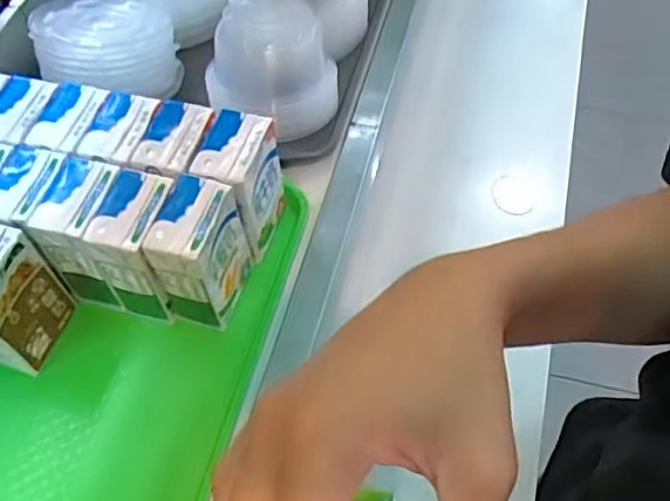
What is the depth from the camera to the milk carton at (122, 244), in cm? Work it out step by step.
Edge pixels: (129, 169), (130, 312)
True size across the line of sight ≈ 10.6 cm
Apparent size = √((130 − 129)² + (312 − 169)²) = 143 px
Focal length ≈ 680 px
Depth = focal length × true size ÷ apparent size = 680 × 10.6 ÷ 143 = 50.4 cm
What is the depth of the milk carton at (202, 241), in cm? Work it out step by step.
Edge pixels: (195, 176), (196, 322)
True size across the line of sight ≈ 10.7 cm
Apparent size = √((196 − 195)² + (322 − 176)²) = 146 px
Depth = focal length × true size ÷ apparent size = 680 × 10.7 ÷ 146 = 49.8 cm
